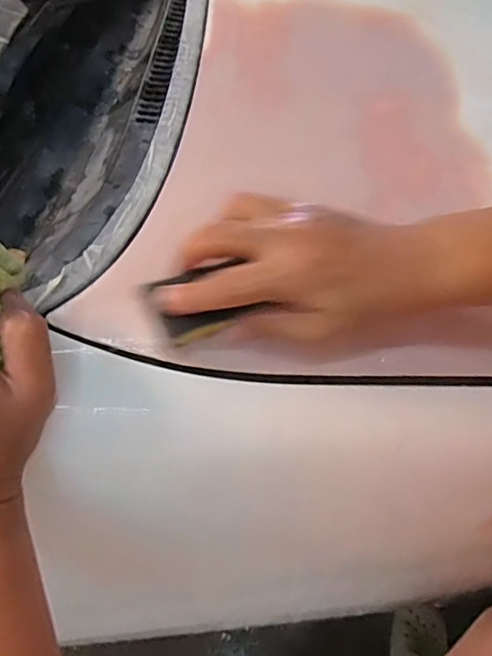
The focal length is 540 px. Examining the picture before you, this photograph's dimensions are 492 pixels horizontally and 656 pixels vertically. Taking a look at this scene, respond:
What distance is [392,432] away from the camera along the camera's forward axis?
15.36 inches

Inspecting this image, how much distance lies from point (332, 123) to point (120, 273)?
0.231m

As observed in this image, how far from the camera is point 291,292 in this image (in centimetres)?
31.2

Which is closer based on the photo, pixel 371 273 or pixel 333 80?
pixel 371 273

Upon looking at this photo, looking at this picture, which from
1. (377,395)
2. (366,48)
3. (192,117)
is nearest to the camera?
(377,395)

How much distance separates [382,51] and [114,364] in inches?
15.53

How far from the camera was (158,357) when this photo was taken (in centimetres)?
33.9

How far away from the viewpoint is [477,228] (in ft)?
1.112

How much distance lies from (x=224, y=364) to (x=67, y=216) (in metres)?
0.157

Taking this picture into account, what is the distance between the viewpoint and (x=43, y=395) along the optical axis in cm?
27.6

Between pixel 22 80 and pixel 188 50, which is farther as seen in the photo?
pixel 188 50

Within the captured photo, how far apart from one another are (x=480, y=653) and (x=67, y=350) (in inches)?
19.66

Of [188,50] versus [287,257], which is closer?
[287,257]

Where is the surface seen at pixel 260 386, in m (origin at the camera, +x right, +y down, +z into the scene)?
(0.010, 0.038, 0.359)

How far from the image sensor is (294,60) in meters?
0.470

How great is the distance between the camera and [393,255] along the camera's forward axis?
323 mm

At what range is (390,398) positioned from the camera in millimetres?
384

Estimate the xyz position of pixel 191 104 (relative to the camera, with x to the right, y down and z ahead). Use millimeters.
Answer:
(-44, -185, 437)

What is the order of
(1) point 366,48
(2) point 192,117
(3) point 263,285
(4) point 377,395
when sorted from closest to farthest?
(3) point 263,285
(4) point 377,395
(2) point 192,117
(1) point 366,48

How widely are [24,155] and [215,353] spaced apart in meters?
0.213

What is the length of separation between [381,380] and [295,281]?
0.369ft

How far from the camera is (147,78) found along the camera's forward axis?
0.440m

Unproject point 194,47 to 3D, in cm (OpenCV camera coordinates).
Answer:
(-4.6, -25.0, 47.0)
